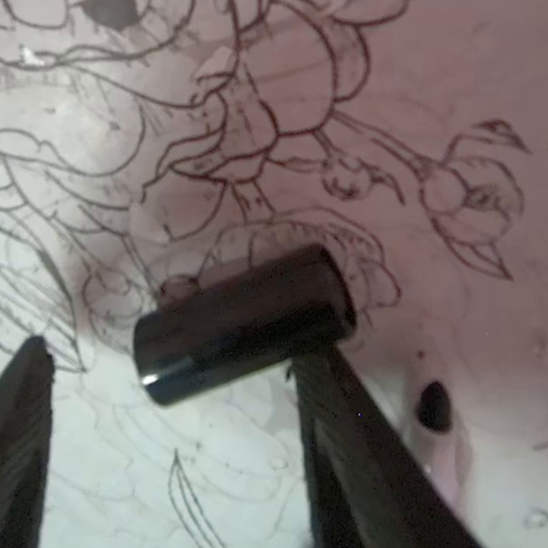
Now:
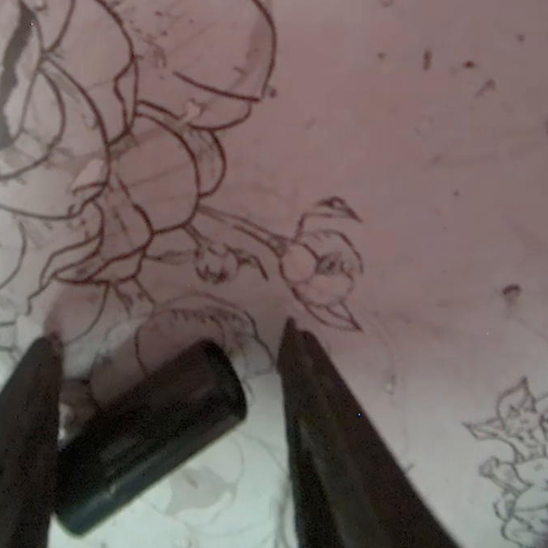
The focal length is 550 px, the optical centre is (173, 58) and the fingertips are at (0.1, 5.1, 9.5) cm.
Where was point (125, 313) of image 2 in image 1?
[241, 216]
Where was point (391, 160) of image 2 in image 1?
out of view
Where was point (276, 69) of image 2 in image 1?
out of view
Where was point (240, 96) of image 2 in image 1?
out of view
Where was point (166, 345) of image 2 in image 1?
[281, 252]
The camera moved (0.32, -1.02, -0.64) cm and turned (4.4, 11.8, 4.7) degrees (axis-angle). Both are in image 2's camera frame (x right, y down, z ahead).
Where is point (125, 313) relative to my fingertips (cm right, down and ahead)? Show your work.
In image 1: (241, 216)
Lens distortion: small, but non-square pixels can throw off triangulation
Estimated depth ≈ 9.5 cm
Right of the camera ≈ -0.8 cm
Down from the camera ≈ 4.1 cm
Offset = (right, down, depth) - fingertips = (-0.8, 4.1, 9.5) - (0.1, 5.1, 9.5) = (-0.9, -1.0, 0.0) cm
Between the fingers? yes
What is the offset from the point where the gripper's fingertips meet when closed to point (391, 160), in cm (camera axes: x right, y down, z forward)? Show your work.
In image 1: out of view, so can't triangulate
Estimated depth ≈ 8.9 cm
Right of the camera ≈ 3.6 cm
Down from the camera ≈ 1.5 cm
Offset = (right, down, depth) - fingertips = (3.6, 1.5, 8.9) - (0.1, 5.1, 9.5) = (3.5, -3.6, -0.6) cm
Between the fingers? no
